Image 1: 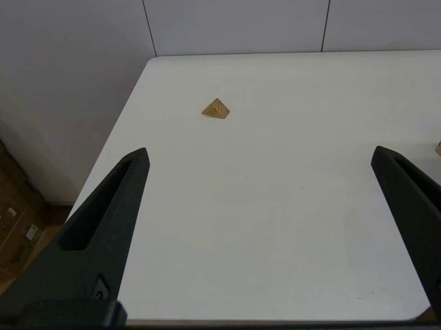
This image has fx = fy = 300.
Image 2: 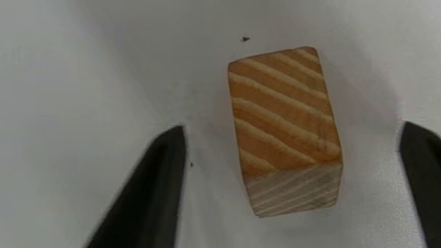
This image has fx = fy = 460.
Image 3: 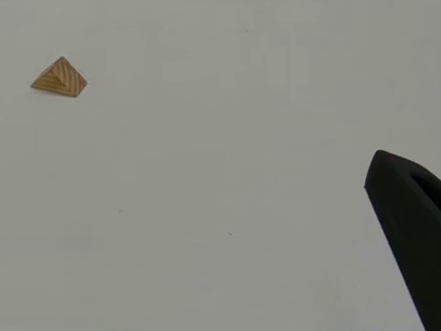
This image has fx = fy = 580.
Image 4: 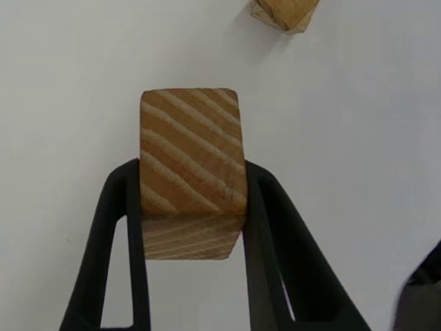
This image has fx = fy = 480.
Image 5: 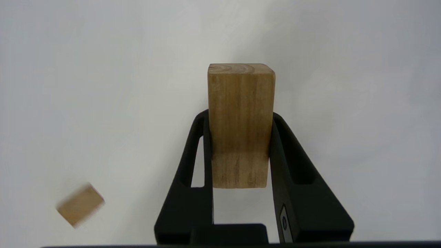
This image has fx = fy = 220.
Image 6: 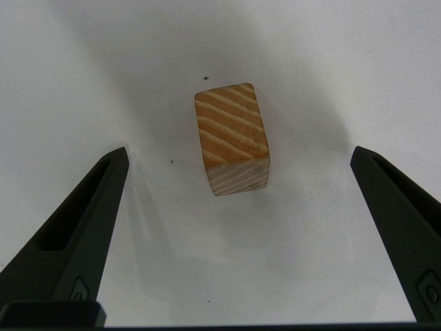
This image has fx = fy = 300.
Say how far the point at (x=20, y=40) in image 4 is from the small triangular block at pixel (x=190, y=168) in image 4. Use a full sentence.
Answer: The distance separating the point at (x=20, y=40) in image 4 and the small triangular block at pixel (x=190, y=168) in image 4 is roughly 235 millimeters.
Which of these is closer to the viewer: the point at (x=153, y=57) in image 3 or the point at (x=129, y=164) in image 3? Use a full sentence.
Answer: When the point at (x=153, y=57) in image 3 and the point at (x=129, y=164) in image 3 are compared by distance to the camera, the closer is the point at (x=129, y=164) in image 3.
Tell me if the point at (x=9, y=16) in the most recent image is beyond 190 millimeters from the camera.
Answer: No.
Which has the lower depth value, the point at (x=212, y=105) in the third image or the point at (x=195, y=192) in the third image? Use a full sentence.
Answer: Of the point at (x=195, y=192) in the third image and the point at (x=212, y=105) in the third image, the one nearer the lens is the point at (x=195, y=192) in the third image.
